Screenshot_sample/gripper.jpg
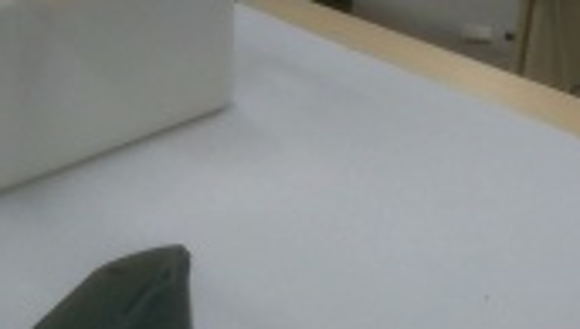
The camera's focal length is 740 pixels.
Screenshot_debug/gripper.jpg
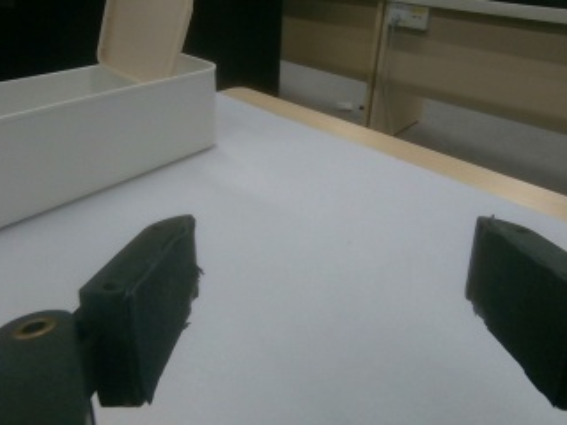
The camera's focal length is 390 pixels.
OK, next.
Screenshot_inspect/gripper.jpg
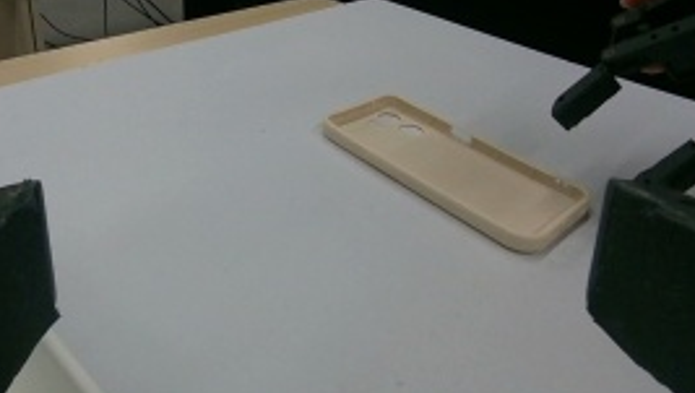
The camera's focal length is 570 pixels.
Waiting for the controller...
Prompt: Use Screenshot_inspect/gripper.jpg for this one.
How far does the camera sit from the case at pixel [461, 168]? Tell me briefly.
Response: 0.40 meters from the camera.

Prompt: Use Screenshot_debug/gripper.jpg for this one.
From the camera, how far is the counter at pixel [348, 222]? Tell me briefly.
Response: It's roughly 0.35 meters from the lens.

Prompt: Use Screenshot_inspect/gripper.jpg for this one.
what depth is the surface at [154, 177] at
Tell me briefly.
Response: About 0.33 meters from the camera.

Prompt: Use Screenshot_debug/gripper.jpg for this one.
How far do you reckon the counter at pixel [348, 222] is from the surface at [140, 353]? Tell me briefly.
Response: Best guess: 0.30 meters.

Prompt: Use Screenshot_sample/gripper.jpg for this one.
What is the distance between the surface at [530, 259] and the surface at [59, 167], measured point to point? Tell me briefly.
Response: Around 0.25 meters, point to point.

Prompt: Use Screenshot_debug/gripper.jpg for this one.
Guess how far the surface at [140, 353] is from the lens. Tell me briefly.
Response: The camera is 0.07 meters from the surface at [140, 353].

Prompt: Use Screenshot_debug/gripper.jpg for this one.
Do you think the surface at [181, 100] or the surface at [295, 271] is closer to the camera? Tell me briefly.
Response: The nearer one is the surface at [295, 271].

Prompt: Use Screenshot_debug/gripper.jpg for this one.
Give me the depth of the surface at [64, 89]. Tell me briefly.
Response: The camera is 0.40 meters from the surface at [64, 89].

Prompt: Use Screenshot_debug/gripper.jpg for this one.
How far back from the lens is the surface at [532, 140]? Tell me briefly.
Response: Looks like 2.06 meters.

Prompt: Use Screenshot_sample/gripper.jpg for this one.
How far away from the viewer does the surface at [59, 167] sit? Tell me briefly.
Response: I'd say 0.41 meters.

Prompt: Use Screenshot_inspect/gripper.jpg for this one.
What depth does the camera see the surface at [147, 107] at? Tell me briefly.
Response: The surface at [147, 107] sits about 0.40 meters away.

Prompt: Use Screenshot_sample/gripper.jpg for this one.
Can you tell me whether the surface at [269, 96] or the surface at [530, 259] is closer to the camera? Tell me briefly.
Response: The surface at [530, 259] is closer to the camera.

